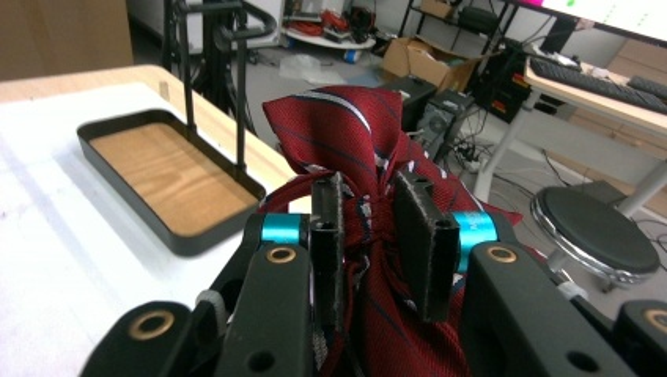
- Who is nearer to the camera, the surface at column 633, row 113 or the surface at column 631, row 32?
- Going with the surface at column 633, row 113.
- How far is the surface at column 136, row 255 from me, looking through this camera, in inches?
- The surface at column 136, row 255 sits about 11.3 inches away.
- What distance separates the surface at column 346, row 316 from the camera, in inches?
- About 3.6 inches from the camera.
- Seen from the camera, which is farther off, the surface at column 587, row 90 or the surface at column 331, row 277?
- the surface at column 587, row 90
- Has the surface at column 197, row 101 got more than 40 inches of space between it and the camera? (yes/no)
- no
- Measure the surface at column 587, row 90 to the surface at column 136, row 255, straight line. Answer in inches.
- I'd say 52.3 inches.
